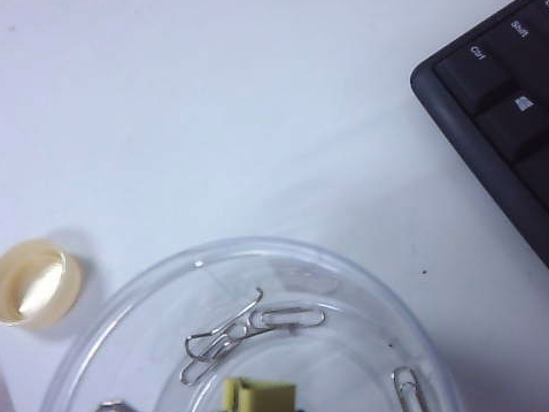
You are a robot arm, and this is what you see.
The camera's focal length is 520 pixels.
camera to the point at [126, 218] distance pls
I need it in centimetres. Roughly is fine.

22 centimetres, roughly.

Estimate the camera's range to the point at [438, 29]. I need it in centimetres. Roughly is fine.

It's roughly 24 centimetres from the lens.

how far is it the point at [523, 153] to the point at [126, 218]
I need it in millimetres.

It comes to 157 millimetres.

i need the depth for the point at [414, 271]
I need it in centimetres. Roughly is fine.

Close to 19 centimetres.

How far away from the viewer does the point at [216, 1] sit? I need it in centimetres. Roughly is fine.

That's 27 centimetres.

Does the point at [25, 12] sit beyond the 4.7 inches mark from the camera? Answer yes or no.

Yes

